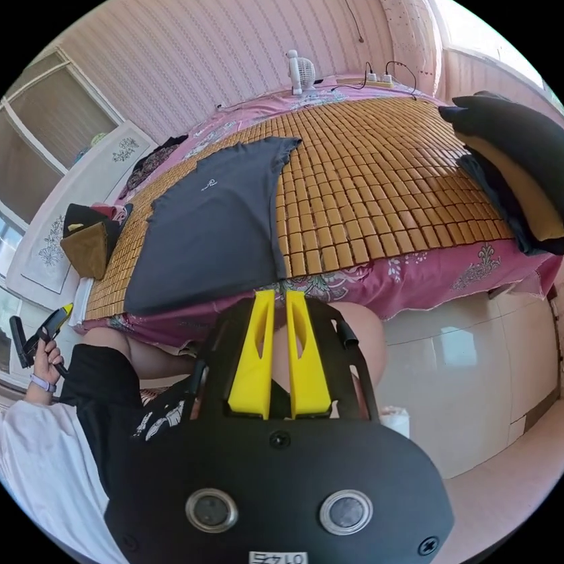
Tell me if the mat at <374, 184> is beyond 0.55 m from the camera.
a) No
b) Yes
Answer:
a
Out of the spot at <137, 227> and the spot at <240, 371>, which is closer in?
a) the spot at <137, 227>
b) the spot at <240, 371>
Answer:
b
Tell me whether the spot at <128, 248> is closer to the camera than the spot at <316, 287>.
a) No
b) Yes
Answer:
a
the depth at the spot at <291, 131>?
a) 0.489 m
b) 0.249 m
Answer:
a
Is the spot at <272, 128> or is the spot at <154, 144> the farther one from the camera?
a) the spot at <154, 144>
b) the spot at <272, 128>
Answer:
a
